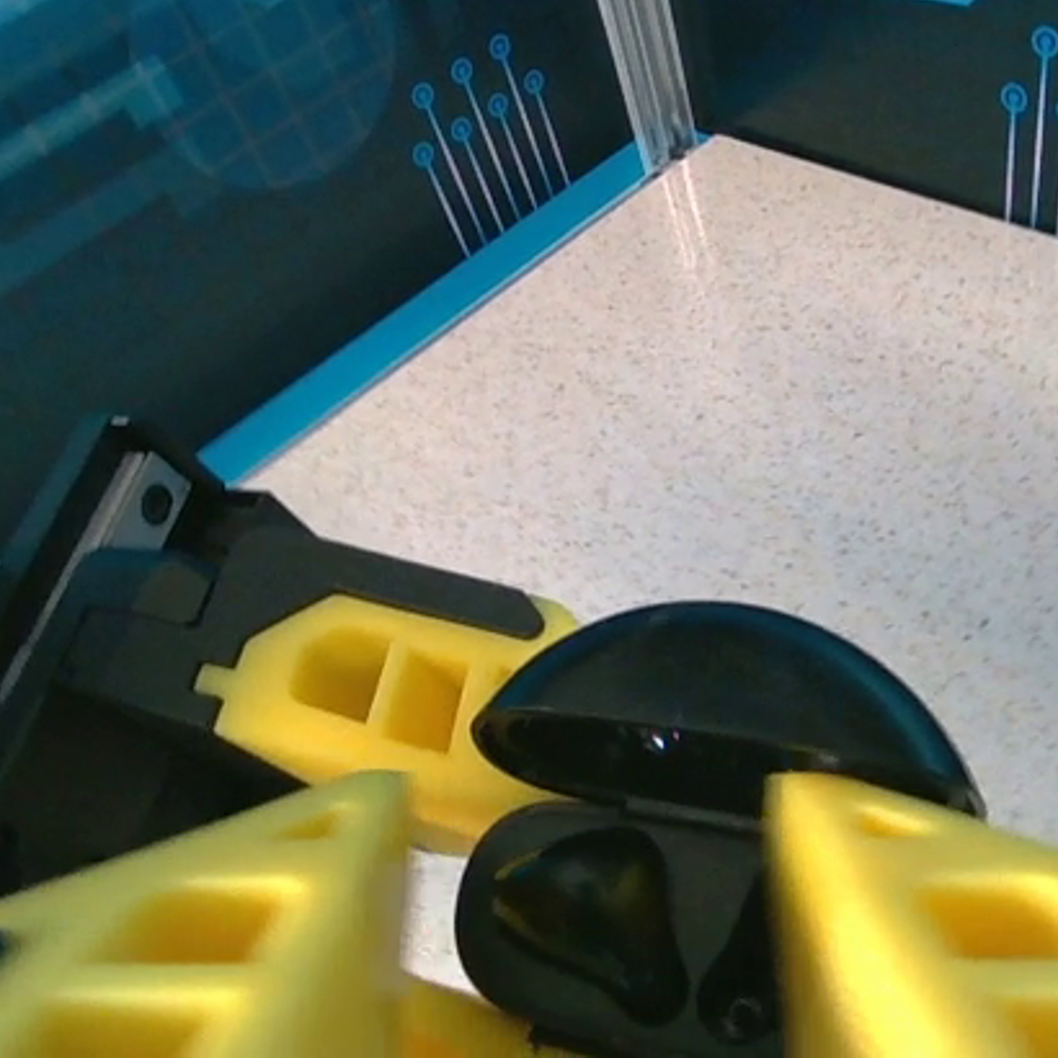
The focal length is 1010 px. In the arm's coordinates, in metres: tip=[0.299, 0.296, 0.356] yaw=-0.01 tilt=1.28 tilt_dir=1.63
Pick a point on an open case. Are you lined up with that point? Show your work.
Open case: at (710, 721)
Spot straight below the gripper: (604, 843)
Error right in the image ≈ 0.012 m
Error up in the image ≈ 0.005 m
Image right, in the arm's axes = (cos(yaw), sin(yaw)) = (cos(-0.01), sin(-0.01)) = (1.000, -0.010)
Image up, in the arm's axes = (-sin(yaw), cos(yaw)) = (0.010, 1.000)
Move = error right × image right + error up × image up = 0.012 × (1.000, -0.010) + 0.005 × (0.010, 1.000) = (0.012, 0.005) m
Goal = tip + move = (0.299, 0.296) + (0.012, 0.005) = (0.311, 0.301) m
Distance to move = √(0.012² + 0.005²) = 0.013 m
Lined up (within 0.02 m)? 0.013 < 0.02, so yes
